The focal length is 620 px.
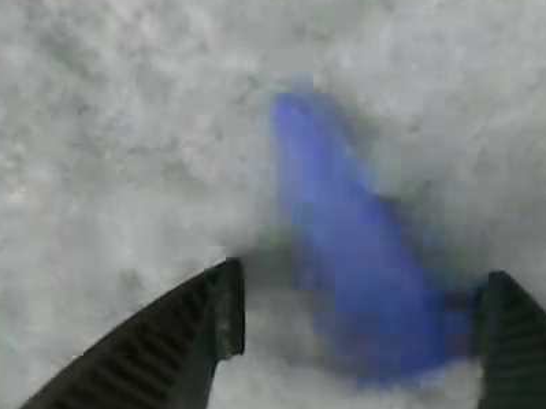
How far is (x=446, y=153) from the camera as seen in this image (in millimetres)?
106

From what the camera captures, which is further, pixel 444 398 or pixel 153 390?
pixel 444 398

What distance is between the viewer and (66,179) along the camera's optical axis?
11.1cm

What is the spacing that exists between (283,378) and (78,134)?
0.213 ft

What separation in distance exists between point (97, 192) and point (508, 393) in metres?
0.075

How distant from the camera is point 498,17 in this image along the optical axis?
96mm

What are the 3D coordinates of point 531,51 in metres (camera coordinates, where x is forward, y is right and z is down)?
(0.098, 0.042, -0.025)

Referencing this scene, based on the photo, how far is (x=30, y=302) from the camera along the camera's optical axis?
124 millimetres

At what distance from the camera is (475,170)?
108 mm

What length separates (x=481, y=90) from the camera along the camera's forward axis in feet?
0.332

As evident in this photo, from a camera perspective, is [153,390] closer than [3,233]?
Yes

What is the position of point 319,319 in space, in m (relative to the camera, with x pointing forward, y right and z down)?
(0.124, 0.009, 0.023)

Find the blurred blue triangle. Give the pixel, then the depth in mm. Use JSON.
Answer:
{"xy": [359, 249], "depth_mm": 116}

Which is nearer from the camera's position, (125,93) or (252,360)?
(125,93)

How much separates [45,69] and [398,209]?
65mm

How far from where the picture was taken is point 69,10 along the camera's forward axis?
0.097 metres

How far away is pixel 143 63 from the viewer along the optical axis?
0.101 meters

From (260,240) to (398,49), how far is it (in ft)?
0.140
